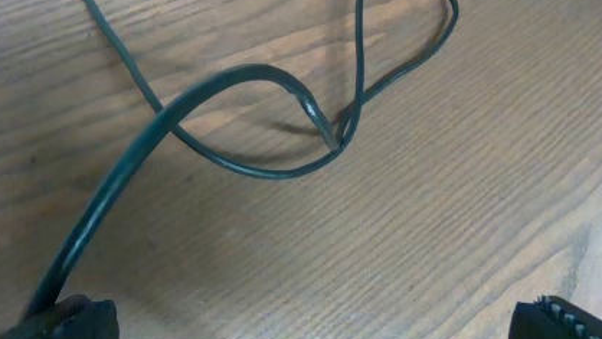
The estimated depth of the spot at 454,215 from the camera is 27.5 centimeters.
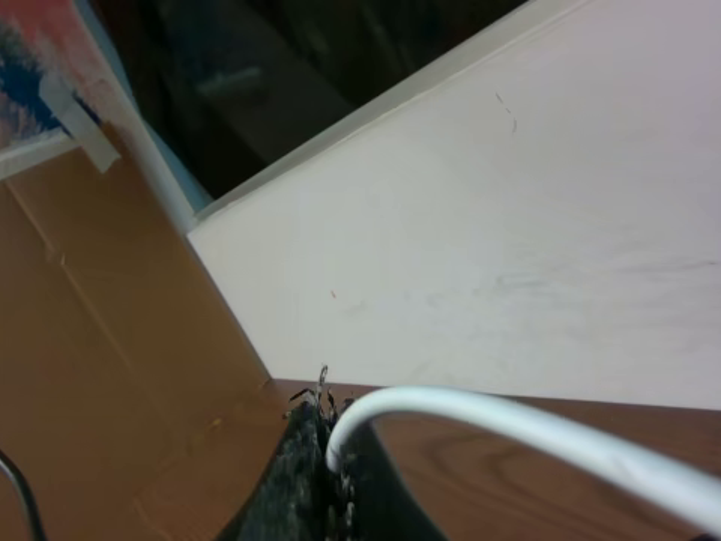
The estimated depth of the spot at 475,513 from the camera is 45.5 centimeters.
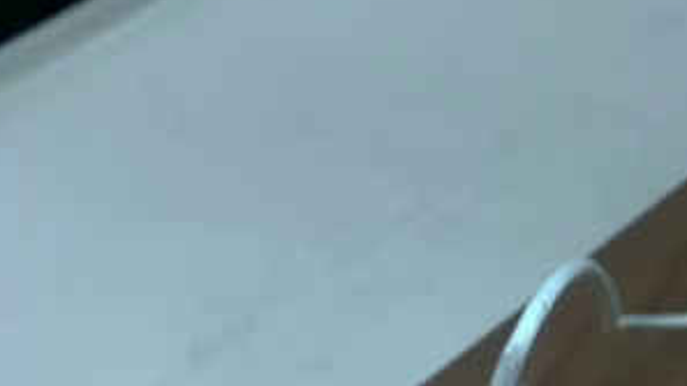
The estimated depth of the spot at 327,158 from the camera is 55.3 centimeters.
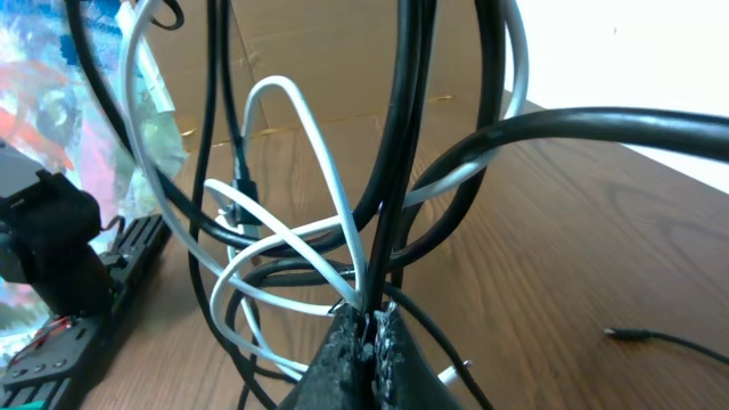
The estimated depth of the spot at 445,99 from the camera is 92.0 centimeters.
